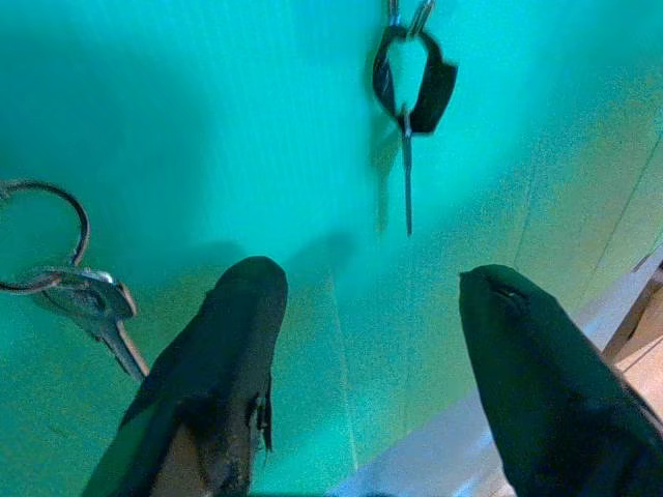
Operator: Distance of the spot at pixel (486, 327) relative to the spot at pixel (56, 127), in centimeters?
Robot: Somewhere around 9.5 centimeters.
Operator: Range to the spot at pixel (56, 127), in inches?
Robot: 3.3 inches or so.
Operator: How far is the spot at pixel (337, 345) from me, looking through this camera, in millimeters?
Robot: 182 millimeters.
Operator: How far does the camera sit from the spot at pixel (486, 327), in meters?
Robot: Estimated at 0.086 meters.
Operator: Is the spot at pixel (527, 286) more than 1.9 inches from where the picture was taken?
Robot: yes
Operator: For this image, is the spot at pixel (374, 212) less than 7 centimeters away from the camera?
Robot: no
